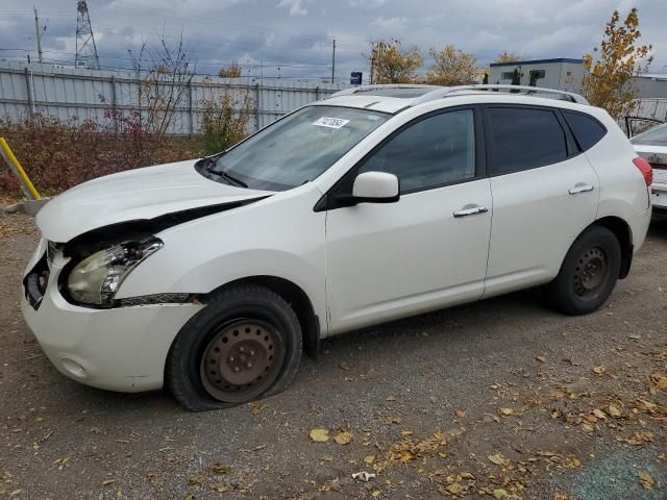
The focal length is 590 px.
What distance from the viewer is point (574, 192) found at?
4.47 meters

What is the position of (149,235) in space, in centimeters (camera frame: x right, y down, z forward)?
(-96, -7, 306)

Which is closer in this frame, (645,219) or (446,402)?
(446,402)

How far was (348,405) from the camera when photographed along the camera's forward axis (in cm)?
352

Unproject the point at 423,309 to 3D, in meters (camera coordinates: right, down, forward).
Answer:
(0.62, 0.41, 4.01)

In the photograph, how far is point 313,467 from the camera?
9.69 feet

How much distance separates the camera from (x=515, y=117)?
4.38 metres

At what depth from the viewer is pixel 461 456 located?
3064 mm

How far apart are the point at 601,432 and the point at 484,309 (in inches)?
74.2

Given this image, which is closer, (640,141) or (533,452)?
(533,452)

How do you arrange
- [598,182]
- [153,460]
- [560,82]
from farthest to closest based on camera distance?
[560,82] > [598,182] > [153,460]

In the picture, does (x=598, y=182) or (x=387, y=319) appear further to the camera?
(x=598, y=182)

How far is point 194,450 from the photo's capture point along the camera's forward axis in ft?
9.98

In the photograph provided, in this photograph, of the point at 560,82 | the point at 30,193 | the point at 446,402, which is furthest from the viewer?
the point at 560,82

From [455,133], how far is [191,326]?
2227 mm

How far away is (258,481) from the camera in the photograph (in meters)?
2.84

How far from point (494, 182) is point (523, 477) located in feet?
6.60

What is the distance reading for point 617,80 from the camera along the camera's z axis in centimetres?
1467

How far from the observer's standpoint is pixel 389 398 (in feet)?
11.8

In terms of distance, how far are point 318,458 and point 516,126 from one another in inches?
110

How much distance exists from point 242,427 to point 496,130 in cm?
269

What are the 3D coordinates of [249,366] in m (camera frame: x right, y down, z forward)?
(-0.48, 0.67, 3.38)

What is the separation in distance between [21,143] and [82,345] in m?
8.78
